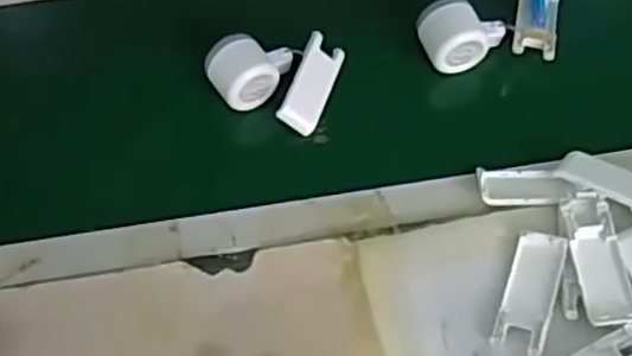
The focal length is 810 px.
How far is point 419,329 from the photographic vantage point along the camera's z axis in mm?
661

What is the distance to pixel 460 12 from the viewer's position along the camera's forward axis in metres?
0.76

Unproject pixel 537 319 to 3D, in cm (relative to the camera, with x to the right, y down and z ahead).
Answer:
(17.3, 11.0, 64.4)

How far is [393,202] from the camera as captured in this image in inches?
28.20

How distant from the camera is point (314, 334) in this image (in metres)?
0.67

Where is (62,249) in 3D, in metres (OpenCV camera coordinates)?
(-0.223, 0.063, 0.703)

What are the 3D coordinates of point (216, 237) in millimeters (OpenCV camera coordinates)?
(-89, 52, 711)

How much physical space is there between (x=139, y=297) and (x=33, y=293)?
0.303 ft

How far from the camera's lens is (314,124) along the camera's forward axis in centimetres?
75.8

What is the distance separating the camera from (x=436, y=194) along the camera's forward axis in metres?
0.71

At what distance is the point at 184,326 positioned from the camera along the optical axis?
672mm

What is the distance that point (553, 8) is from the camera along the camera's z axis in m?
0.80

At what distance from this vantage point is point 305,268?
0.69 m
